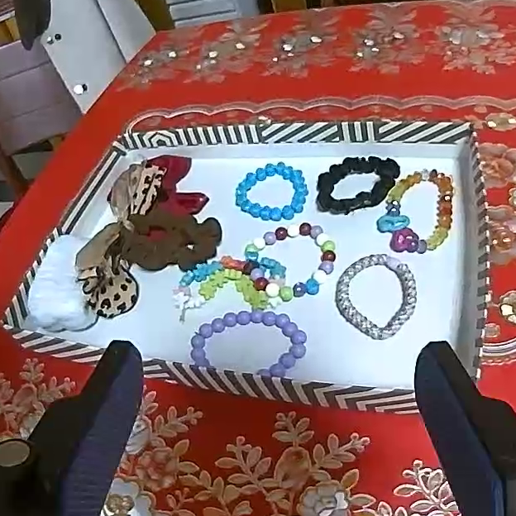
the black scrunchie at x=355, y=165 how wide 6.2 cm
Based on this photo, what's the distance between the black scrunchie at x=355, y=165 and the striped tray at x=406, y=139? 4.7 cm
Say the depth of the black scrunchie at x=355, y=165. 40.4 cm
